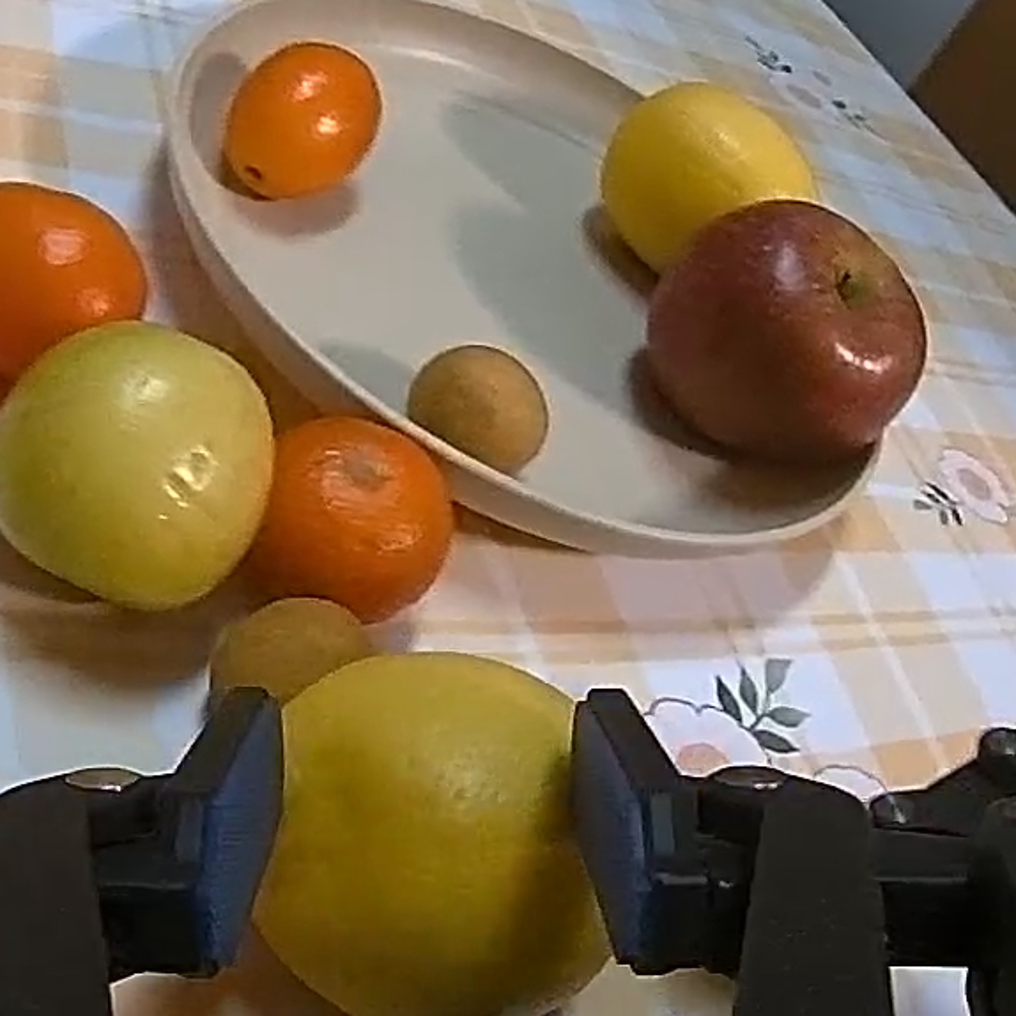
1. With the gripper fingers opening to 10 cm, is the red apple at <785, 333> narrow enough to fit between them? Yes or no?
Yes
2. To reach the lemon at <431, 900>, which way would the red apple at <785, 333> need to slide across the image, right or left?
Left
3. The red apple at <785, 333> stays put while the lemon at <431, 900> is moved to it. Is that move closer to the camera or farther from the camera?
Farther
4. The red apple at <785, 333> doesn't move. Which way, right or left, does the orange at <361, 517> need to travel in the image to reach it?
Right
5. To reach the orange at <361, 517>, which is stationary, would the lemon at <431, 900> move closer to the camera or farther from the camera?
Farther
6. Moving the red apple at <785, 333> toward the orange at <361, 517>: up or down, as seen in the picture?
Down
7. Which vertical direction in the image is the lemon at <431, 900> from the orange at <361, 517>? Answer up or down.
Down
